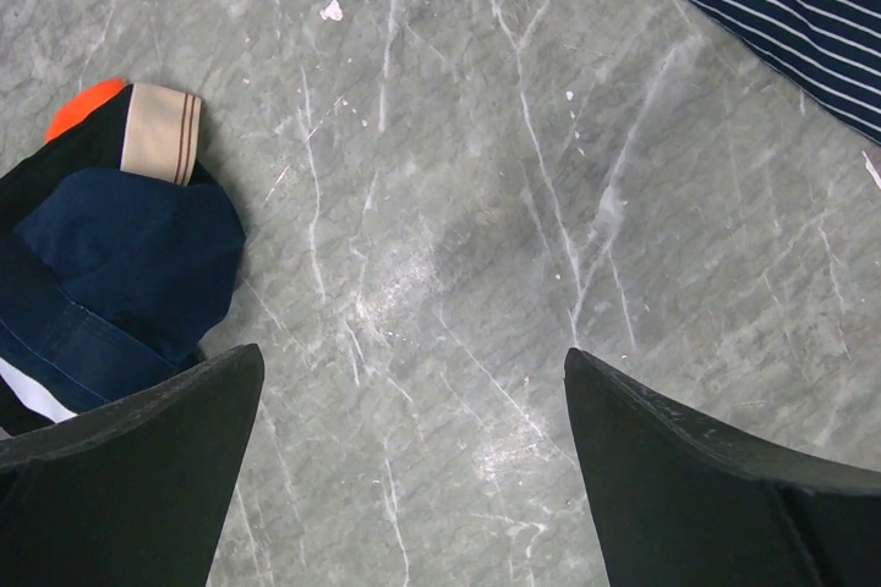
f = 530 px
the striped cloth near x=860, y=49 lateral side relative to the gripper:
right
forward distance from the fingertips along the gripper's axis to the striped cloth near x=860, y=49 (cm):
17
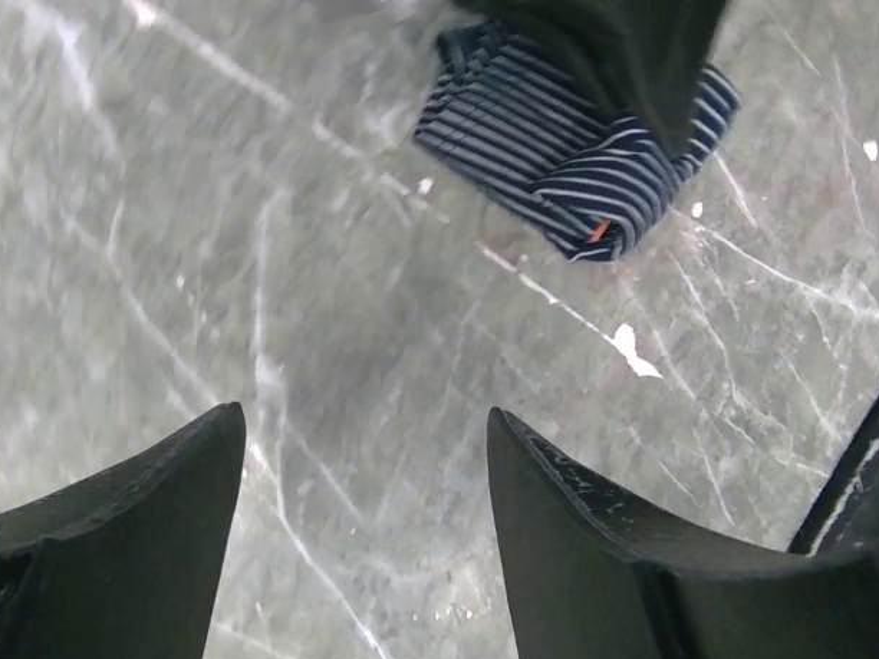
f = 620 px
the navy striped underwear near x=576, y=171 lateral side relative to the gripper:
right
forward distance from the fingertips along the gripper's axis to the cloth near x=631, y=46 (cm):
17
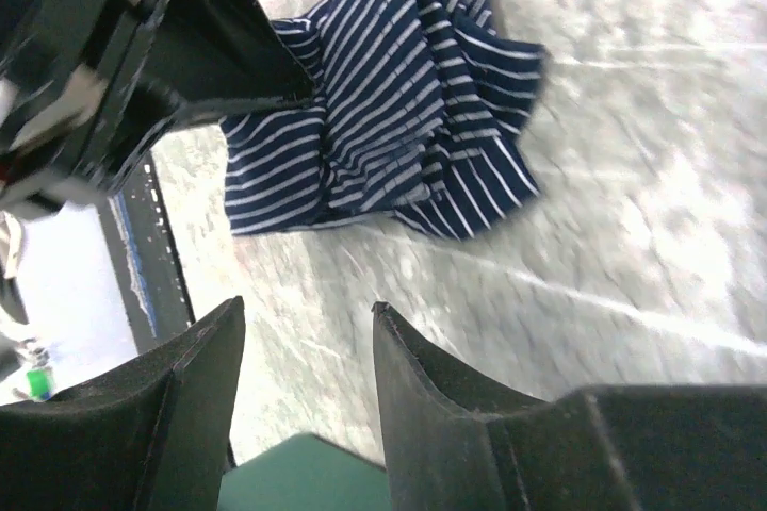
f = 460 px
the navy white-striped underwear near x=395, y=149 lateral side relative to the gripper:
right
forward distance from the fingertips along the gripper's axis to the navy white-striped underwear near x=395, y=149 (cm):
6
